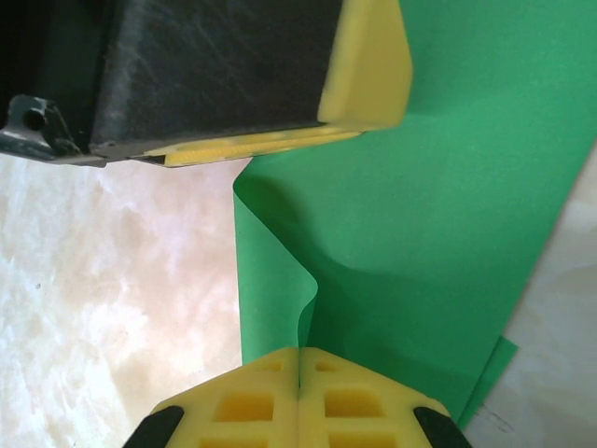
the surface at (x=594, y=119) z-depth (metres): 0.084
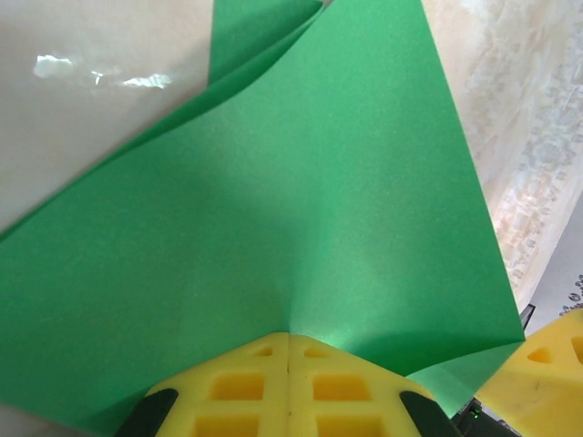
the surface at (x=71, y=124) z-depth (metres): 0.043
